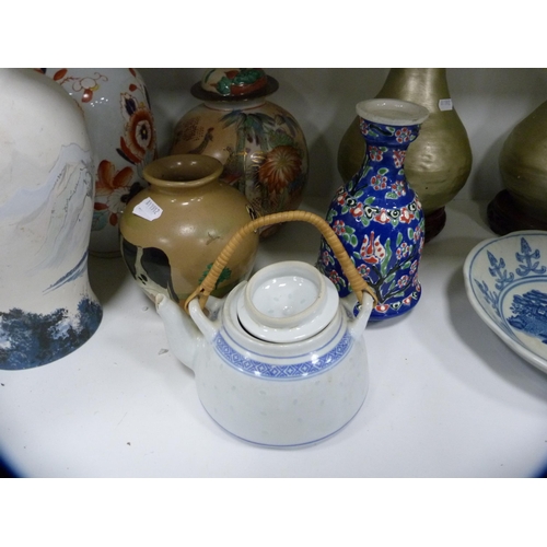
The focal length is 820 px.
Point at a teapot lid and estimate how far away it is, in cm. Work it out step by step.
Pixel: (287, 302)
Edges: (237, 312), (337, 292)
Apparent size = √((337 − 237)² + (312 − 292)²) = 102 px
True size ≈ 8.3 cm
Distance = focal length × true size / apparent size = 820 × 8.3 / 102 = 66.7 cm
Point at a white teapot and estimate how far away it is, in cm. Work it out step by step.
Pixel: (276, 347)
Edges: (221, 253), (328, 434)
Apparent size = √((328 − 221)² + (434 − 253)²) = 210 px
True size ≈ 16.8 cm
Distance = focal length × true size / apparent size = 820 × 16.8 / 210 = 65.6 cm
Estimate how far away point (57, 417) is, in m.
0.695
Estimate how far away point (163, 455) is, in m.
0.668
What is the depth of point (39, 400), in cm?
70.8
